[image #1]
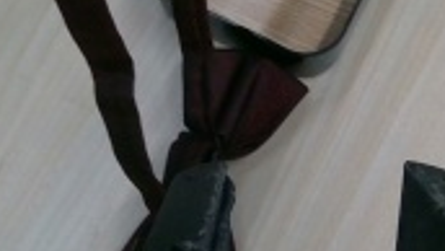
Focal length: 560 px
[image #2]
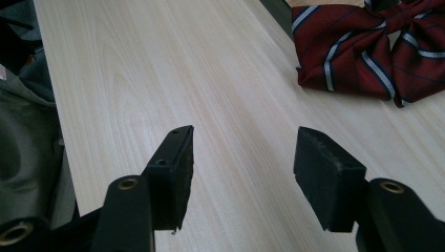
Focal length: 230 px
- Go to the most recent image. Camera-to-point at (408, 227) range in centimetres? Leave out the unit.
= 5.2
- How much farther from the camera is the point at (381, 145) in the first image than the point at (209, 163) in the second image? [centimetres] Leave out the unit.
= 7.6
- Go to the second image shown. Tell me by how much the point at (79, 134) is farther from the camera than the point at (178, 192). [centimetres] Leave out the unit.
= 13.4
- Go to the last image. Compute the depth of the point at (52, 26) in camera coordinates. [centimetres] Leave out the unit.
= 26.5
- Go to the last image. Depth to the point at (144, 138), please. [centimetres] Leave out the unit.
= 19.9
